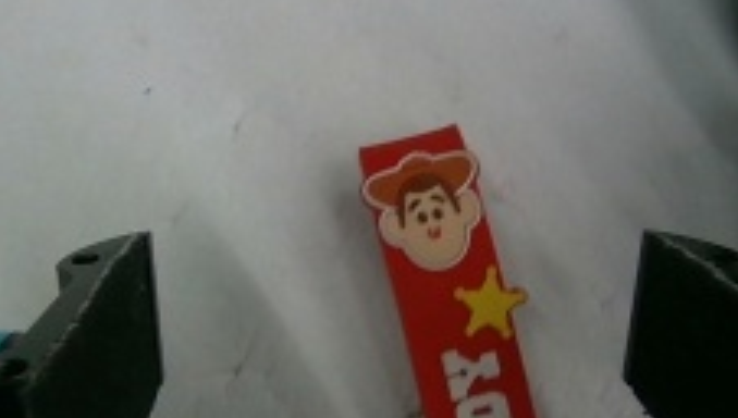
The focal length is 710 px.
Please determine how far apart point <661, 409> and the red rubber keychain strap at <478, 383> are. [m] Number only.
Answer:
0.026
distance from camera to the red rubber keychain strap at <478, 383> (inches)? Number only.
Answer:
4.1
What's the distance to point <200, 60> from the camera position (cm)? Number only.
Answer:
12.6
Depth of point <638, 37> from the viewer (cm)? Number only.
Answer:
13.3
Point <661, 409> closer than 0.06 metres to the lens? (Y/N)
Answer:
N
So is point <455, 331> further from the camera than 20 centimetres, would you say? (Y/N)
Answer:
N
